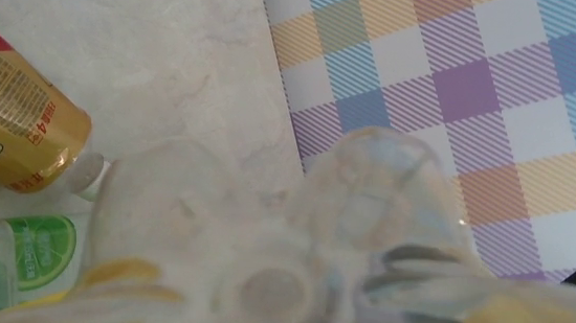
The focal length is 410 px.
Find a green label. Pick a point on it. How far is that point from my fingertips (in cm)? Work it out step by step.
Where the fingertips would meet: pixel (293, 291), depth ≈ 9.3 cm
Green label: pixel (43, 238), depth ≈ 22.3 cm
Forward = object depth − fingertip depth = 22.3 − 9.3 = 13.0 cm
Right of the fingertips ≈ -13.6 cm
Down from the fingertips ≈ 2.1 cm
Total distance = √(forward² + right² + down²) = √(13.0² + (-13.6)² + 2.1²) = 18.9 cm
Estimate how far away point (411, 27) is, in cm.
70.3
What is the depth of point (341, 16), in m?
0.749
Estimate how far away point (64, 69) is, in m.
0.329
